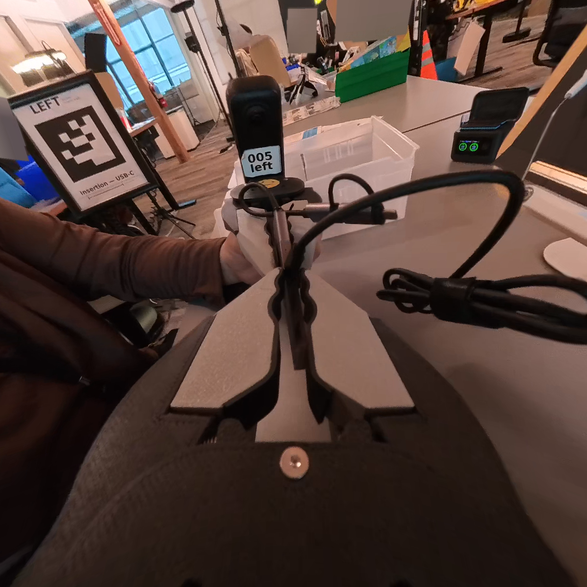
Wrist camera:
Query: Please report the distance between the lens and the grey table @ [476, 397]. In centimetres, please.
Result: I'd estimate 19.5 centimetres.
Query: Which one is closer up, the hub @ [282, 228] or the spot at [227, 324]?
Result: The spot at [227, 324] is nearer.
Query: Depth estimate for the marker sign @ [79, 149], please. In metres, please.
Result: Roughly 0.675 metres from the viewpoint.
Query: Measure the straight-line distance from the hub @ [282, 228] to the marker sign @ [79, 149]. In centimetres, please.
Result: 84.8 centimetres
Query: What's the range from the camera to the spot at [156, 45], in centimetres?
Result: 487.4 centimetres or so.
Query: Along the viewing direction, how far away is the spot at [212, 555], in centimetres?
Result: Depth: 3.9 centimetres.
